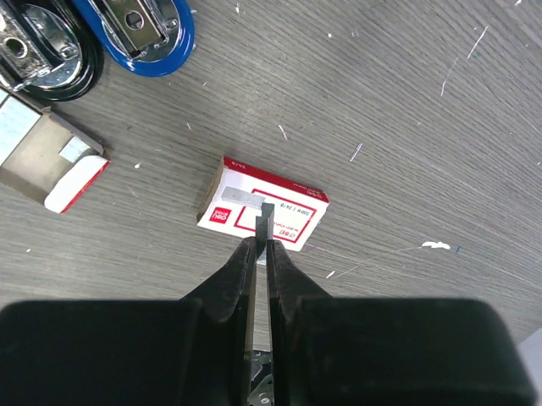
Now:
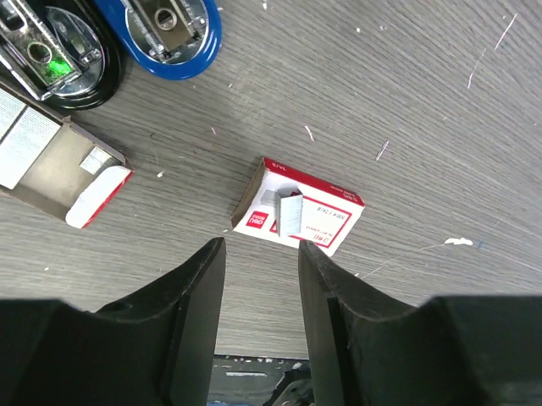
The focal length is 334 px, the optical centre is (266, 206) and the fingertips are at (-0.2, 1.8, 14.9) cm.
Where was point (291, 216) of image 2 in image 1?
[254, 212]
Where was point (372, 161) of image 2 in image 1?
[346, 162]
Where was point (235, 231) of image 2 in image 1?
[199, 226]
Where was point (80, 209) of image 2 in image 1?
[58, 194]
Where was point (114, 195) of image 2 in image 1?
[93, 183]
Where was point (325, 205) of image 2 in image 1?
[289, 201]
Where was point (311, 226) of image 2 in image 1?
[276, 221]
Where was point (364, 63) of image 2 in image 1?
[336, 67]
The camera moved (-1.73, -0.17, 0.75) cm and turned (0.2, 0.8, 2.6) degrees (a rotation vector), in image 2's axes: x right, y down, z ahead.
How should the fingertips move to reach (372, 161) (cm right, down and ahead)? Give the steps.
Match in image 1: (346, 162)
Lens distortion: small
With the camera's turn undone = (346, 162) rotated by (-0.2, -0.8, -2.6) degrees = (339, 160)
Shift in x = 339 − 372 = -33 px
Pixels from centre = 339 − 266 = 73 px
Depth = (focal length × move right − pixels from centre × move ahead) ÷ shift = (334 × (-1.73) − 73 × 0.75) ÷ (-33) = (-577.82 − 54.75) ÷ (-33) = -632.57 ÷ (-33) = 19.2 cm
Right of the camera = (x − centre x) × depth ÷ focal length = (372 − 266) × 19.2 ÷ 334 = 6.1 cm
Down from the camera = (y − centre y) × depth ÷ focal length = (161 − 206) × 19.2 ÷ 334 = -2.6 cm
Offset = (right, down, depth) − fingertips = (6.1, -2.6, 19.2) − (-0.2, 1.8, 14.9) = (6.3, -4.4, 4.3) cm
Between the fingers? no
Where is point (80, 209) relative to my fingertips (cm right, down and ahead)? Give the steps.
Match in image 1: (58, 194)
Lens distortion: small
With the camera's turn undone = (58, 194) rotated by (-0.2, -0.8, -2.6) degrees = (51, 205)
Shift in x = 51 − 80 = -29 px
Pixels from centre = 51 − 266 = -215 px
Depth = (focal length × move right − pixels from centre × move ahead) ÷ shift = (334 × (-1.73) − (-215) × 0.75) ÷ (-29) = (-577.82 − (-161.25)) ÷ (-29) = -416.57 ÷ (-29) = 14.4 cm
Right of the camera = (x − centre x) × depth ÷ focal length = (80 − 266) × 14.4 ÷ 334 = -8.0 cm
Down from the camera = (y − centre y) × depth ÷ focal length = (209 − 206) × 14.4 ÷ 334 = 0.1 cm
Offset = (right, down, depth) − fingertips = (-8.0, 0.1, 14.4) − (-0.2, 1.8, 14.9) = (-7.8, -1.7, -0.5) cm
Between the fingers? no
